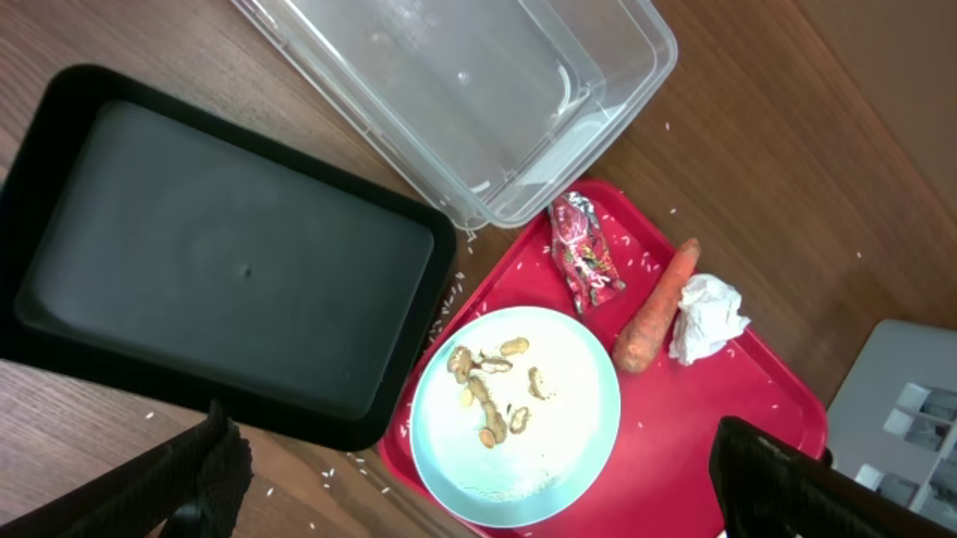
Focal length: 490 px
Query: Along the line the hand is pointing, how far ahead of the fingertips does the black tray at (228, 275) lie? Roughly is fine.
Result: 24 cm
Query: Left/right offset of the black tray at (228, 275) with respect to the end effector? Roughly is fine.
Result: 18 cm left
